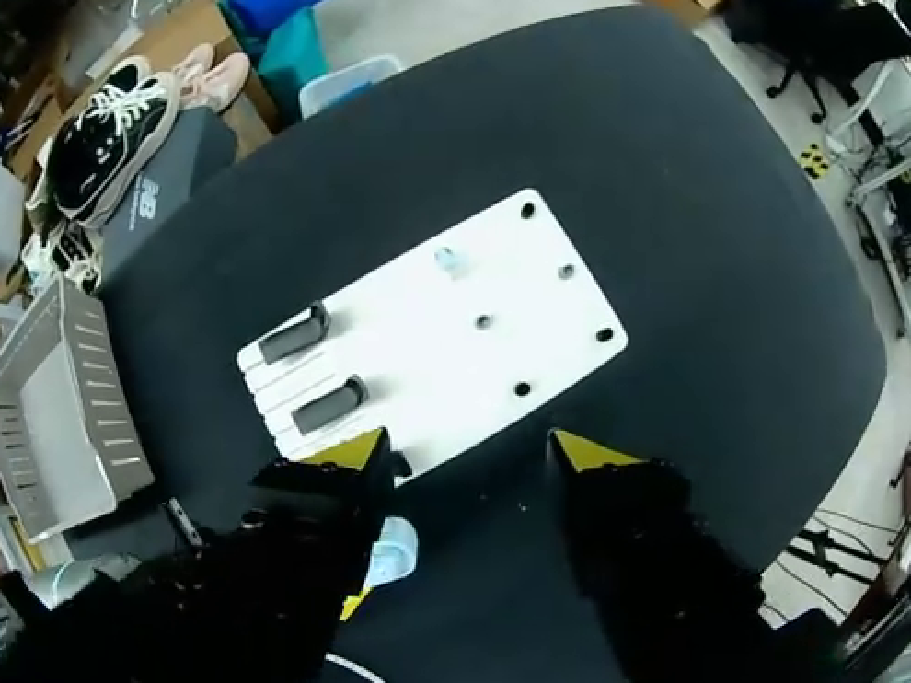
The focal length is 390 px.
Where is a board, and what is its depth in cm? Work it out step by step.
Location: (462, 334)
Edges: (381, 267), (481, 441)
Size in pixels = √((481 − 381)² + (441 − 267)²) = 201 px
Real size ≈ 16.0 cm
Distance = focal length × real size ÷ size in pixels = 390 × 16.0 ÷ 201 = 31.0 cm
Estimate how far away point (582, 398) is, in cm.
30.1
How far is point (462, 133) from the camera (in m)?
0.35
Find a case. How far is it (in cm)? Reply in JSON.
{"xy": [396, 547], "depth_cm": 14.4}
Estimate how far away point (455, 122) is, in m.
0.35
